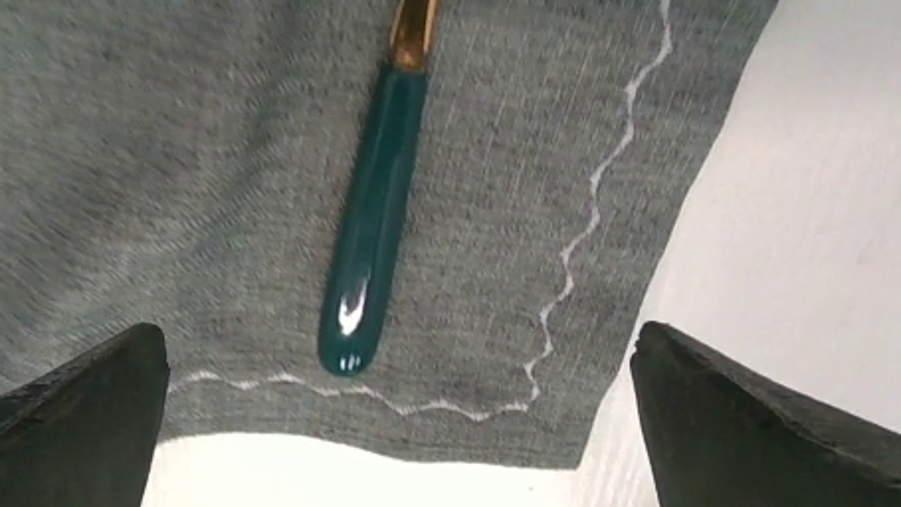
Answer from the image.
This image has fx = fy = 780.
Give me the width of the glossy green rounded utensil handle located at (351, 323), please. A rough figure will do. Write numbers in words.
Fifteen millimetres
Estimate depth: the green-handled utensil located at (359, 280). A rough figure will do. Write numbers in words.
One hundred ninety-two millimetres
